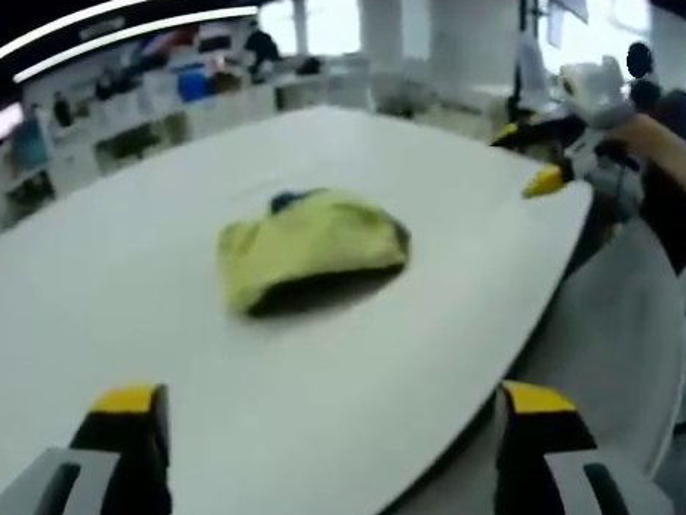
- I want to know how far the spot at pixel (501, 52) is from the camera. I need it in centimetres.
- 359.0 cm
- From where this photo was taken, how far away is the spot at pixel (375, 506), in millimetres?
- 195 mm
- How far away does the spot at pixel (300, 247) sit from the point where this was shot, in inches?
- 14.2 in
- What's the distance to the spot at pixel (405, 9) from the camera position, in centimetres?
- 327.5 cm
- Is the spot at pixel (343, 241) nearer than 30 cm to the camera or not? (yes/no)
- No
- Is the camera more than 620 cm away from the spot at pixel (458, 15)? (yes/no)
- No
